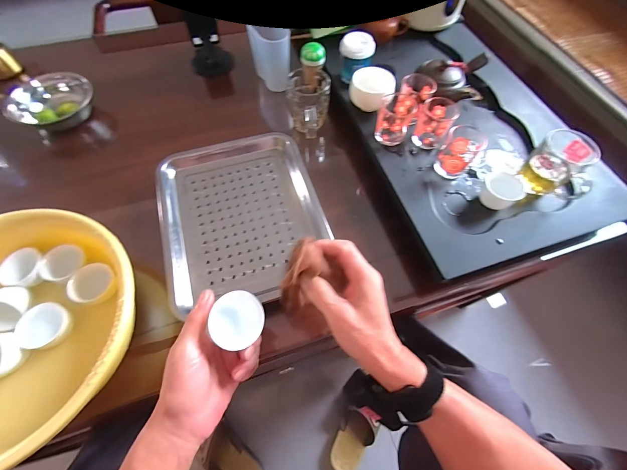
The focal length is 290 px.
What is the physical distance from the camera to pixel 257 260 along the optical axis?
1.410 ft

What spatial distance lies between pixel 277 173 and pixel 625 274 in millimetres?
1210

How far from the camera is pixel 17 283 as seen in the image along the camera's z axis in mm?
390

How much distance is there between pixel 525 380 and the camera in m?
1.039

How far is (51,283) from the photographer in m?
0.391

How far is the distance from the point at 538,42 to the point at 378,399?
120.5 centimetres

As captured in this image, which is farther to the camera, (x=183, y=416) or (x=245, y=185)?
(x=245, y=185)

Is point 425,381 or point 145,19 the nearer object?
point 425,381

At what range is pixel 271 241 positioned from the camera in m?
0.445

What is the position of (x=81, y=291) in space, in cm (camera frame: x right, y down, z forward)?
(-31.0, 7.6, 38.6)

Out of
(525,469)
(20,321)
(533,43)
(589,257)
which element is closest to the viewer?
(525,469)

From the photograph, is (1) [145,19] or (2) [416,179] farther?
(1) [145,19]

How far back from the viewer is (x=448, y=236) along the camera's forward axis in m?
0.433

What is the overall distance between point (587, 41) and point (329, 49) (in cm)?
103.1

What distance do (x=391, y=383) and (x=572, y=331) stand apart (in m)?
1.176

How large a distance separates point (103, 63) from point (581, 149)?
1073mm

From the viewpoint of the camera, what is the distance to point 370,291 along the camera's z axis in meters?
0.280

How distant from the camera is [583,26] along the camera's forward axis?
101.2 cm

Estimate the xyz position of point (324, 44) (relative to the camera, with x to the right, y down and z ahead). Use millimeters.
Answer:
(23, -386, 586)

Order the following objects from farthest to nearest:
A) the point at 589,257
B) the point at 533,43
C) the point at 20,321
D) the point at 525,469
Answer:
the point at 589,257
the point at 533,43
the point at 20,321
the point at 525,469

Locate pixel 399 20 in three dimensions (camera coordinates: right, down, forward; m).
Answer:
(0.187, -0.469, 0.631)

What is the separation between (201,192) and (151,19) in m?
1.029

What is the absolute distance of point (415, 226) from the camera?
436 mm
